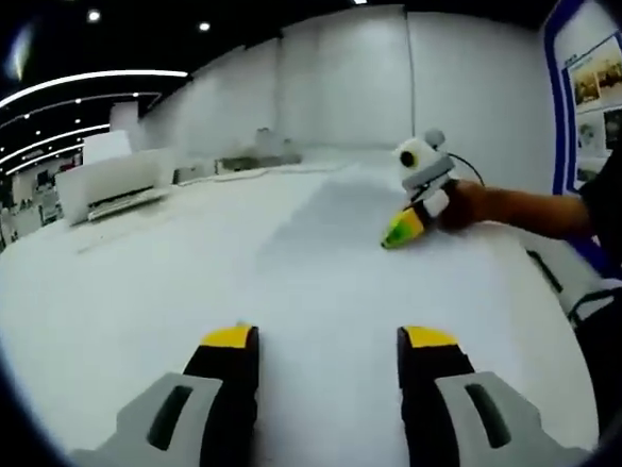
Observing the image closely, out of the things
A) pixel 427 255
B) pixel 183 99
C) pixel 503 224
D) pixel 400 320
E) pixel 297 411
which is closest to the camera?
pixel 297 411

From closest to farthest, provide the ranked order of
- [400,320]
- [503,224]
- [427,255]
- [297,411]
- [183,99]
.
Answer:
[297,411] → [400,320] → [427,255] → [503,224] → [183,99]

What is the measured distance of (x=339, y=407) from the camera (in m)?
0.078

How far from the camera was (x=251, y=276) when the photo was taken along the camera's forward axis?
0.191 m

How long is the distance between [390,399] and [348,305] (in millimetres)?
79

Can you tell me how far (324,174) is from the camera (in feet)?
3.004

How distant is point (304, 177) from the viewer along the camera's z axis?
0.840m

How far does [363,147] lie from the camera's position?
2.192 metres

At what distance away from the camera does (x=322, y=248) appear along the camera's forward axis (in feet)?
0.802

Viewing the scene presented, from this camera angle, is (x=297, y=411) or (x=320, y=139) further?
(x=320, y=139)

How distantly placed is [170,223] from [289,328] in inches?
12.55

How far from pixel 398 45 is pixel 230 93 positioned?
256.4 cm

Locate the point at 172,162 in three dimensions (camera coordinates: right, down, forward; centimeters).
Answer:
(-45.3, -22.5, 60.2)

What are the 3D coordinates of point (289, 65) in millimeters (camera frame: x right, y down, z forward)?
(-307, -2148, 2285)

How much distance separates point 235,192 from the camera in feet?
1.949

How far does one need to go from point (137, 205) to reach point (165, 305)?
0.531 meters

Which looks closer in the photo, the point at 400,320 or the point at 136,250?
the point at 400,320

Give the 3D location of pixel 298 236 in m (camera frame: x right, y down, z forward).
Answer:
(-0.016, 0.004, 0.277)

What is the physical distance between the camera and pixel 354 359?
0.351 feet

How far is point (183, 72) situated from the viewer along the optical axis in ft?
9.560

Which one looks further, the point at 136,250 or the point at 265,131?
the point at 265,131

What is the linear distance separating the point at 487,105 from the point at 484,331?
2321mm

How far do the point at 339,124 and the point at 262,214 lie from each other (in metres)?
2.224
